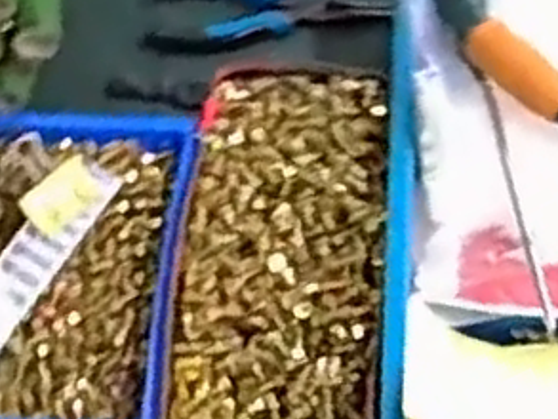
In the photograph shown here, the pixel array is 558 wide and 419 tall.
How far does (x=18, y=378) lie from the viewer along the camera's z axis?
2.203ft

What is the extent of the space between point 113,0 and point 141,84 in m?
0.069

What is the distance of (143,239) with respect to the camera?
0.710 metres

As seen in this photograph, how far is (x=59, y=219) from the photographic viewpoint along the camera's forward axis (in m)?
0.700

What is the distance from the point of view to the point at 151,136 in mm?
739

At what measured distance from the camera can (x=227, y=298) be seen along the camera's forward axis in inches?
26.81

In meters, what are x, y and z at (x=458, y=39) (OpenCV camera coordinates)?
(0.103, -0.098, 0.715)

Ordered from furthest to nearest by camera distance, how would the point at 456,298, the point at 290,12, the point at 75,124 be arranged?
the point at 290,12, the point at 75,124, the point at 456,298

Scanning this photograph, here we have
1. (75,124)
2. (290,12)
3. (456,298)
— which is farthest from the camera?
(290,12)

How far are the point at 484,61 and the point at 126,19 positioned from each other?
274 millimetres

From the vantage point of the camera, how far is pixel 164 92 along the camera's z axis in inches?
31.75

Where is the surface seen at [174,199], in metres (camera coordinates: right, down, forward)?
(-0.059, -0.006, 0.703)

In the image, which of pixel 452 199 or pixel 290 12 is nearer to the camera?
pixel 452 199

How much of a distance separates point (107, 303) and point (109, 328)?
0.57 inches

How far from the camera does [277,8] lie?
2.733 ft

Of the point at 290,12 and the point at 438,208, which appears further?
the point at 290,12

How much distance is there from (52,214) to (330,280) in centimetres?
15.9

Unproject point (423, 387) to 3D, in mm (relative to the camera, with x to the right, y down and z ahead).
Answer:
(79, 97, 683)

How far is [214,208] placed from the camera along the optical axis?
0.702 meters

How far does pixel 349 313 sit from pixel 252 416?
0.075 metres

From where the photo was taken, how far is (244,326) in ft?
2.217

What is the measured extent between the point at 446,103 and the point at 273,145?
4.10 inches

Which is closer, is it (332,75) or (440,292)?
(440,292)
